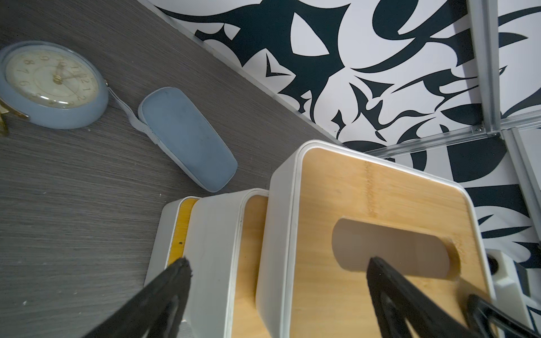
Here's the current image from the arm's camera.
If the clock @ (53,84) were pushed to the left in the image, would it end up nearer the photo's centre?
no
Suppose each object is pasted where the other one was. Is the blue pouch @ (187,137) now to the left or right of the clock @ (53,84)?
left
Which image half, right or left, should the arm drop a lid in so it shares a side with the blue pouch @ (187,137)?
left
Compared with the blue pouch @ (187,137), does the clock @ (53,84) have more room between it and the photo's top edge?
no
